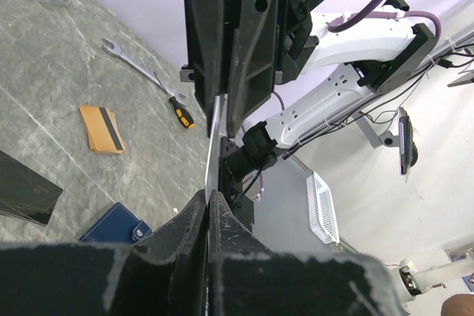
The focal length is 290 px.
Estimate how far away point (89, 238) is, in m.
0.352
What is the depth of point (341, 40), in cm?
35.6
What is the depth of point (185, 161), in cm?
59.3
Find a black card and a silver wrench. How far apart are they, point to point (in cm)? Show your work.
Black card: at (8, 181), depth ≈ 32.6 cm
Silver wrench: at (112, 48), depth ≈ 60.9 cm
Gap in the image plane ≈ 26.3 cm
Depth gap = 60.9 - 32.6 = 28.3 cm
Total distance = √(gap in the image plane² + depth gap²) = √(26.3² + 28.3²) = 38.6 cm
